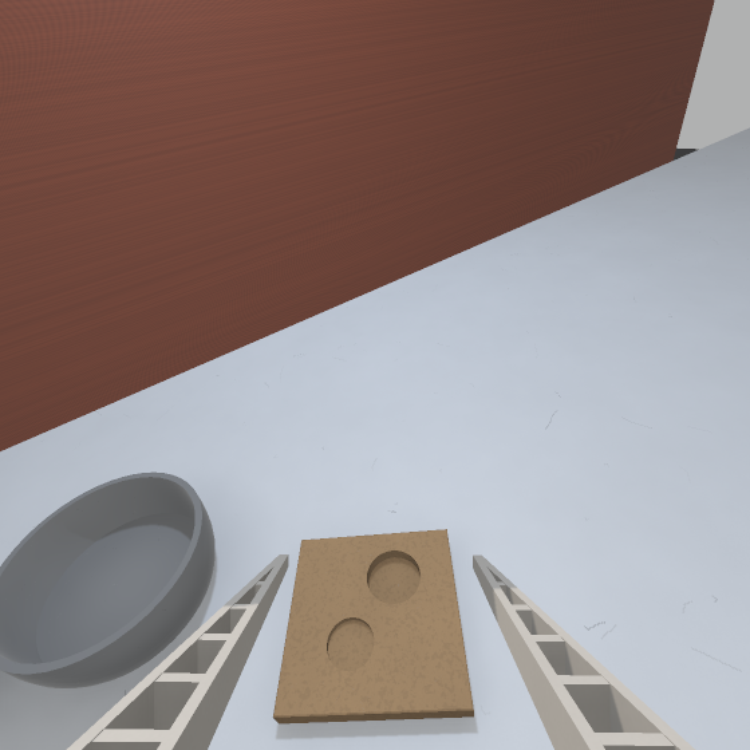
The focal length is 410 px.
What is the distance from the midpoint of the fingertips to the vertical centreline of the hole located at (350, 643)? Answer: 2.2 centimetres
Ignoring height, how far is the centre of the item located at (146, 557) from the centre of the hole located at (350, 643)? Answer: 13.3 centimetres
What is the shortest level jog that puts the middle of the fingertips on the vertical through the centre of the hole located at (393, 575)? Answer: 2.8 centimetres
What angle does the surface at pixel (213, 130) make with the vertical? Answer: 0°
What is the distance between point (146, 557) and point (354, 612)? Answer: 13.0 centimetres
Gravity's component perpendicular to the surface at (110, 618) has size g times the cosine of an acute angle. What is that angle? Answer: 0°
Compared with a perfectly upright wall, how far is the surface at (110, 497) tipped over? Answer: 3°
